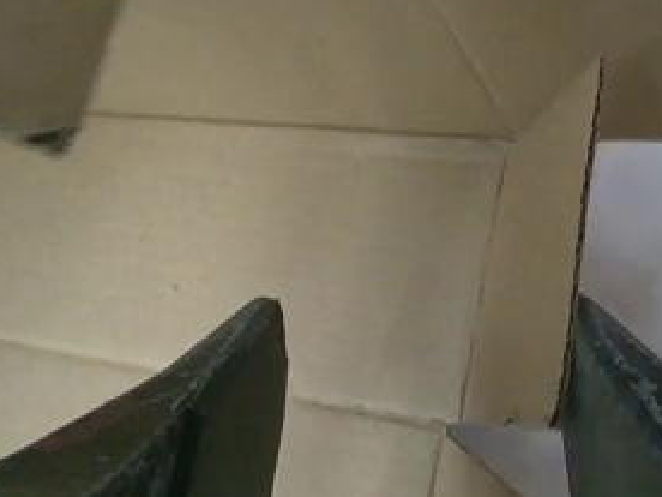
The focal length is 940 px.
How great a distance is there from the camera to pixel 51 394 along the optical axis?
0.775 ft

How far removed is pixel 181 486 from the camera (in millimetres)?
89

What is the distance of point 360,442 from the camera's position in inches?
8.07

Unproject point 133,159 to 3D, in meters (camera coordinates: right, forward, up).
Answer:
(-0.049, 0.245, 0.023)

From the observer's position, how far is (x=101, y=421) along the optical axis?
0.100m

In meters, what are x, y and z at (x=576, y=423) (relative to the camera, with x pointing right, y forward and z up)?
(0.034, 0.128, -0.024)

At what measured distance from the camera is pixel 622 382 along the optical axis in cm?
10.6

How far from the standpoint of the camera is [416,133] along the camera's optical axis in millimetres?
209

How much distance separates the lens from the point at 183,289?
231 mm

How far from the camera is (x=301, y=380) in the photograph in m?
0.215

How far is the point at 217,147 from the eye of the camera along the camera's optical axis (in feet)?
0.773

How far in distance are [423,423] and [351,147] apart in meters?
0.065

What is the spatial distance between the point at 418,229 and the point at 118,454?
0.414 ft

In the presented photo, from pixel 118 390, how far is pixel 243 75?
0.081 m

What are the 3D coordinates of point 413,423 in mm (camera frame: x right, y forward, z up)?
(18, 200, -37)
